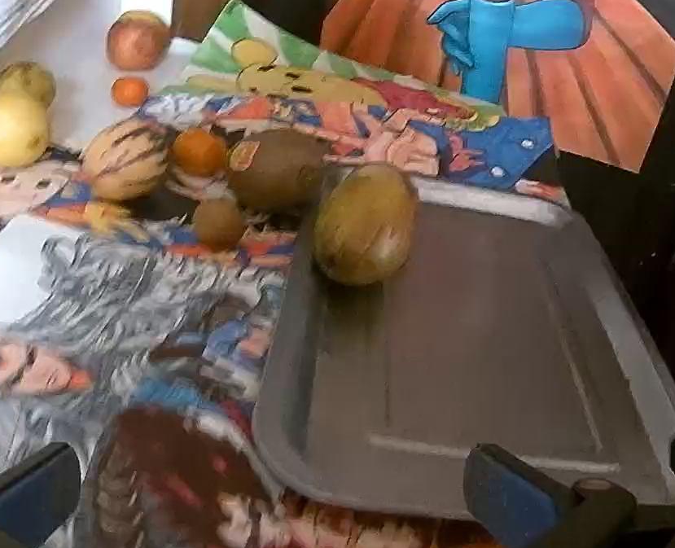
<question>how much behind the spot at (241, 427) is the spot at (334, 212)</question>
<answer>9.2 cm</answer>
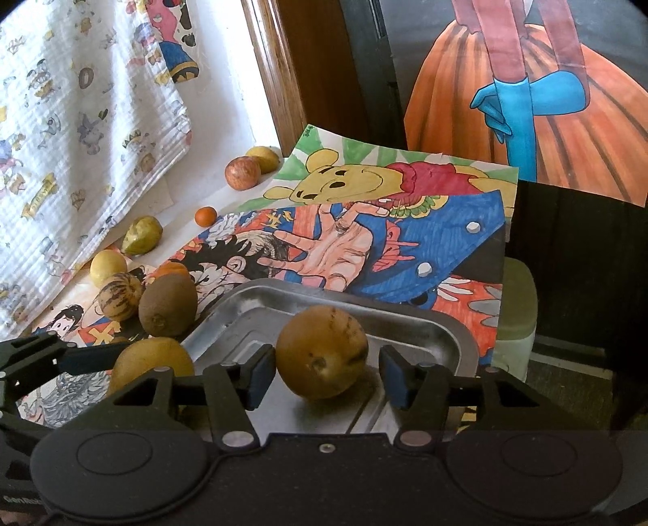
<question>how much behind the spot at (224, 318) is the spot at (576, 359)</question>
<answer>43.7 cm</answer>
